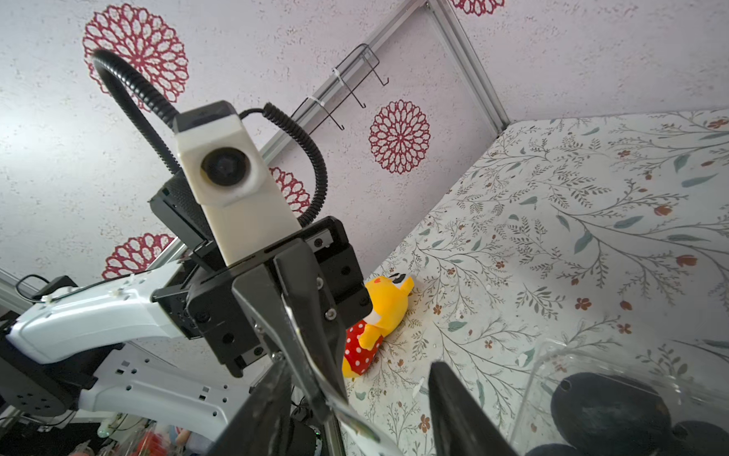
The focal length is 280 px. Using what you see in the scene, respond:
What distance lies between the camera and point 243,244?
15.9cm

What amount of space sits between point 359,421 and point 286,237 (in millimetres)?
105

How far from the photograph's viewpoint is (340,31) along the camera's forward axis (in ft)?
1.985

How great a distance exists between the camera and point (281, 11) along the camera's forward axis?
0.561 metres

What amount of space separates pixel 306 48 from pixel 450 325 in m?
0.593

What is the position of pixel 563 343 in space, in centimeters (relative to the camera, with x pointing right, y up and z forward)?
(23.7, -12.8, 34.0)

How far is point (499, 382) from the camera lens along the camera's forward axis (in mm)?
360

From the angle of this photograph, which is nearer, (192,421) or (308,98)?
(192,421)

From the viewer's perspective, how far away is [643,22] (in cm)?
40.7

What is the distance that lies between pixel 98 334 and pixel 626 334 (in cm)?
54.9

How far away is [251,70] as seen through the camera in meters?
0.573

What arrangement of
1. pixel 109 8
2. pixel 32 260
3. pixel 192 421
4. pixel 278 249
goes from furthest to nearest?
pixel 32 260 > pixel 109 8 > pixel 192 421 > pixel 278 249

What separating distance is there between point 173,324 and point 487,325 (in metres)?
0.397

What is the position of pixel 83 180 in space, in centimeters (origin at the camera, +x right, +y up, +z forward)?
(-55.7, 8.8, 53.7)

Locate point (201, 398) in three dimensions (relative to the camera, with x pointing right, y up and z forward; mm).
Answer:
(-220, -212, 375)

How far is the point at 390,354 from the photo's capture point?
50.5cm

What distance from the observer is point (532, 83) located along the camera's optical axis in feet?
2.033

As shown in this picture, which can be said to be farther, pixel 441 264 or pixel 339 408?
pixel 441 264

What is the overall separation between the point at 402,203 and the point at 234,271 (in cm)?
64.6

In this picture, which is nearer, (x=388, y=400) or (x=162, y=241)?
(x=388, y=400)

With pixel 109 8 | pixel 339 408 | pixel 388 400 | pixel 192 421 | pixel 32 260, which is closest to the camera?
pixel 339 408

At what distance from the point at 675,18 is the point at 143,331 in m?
0.744

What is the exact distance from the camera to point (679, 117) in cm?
42.0
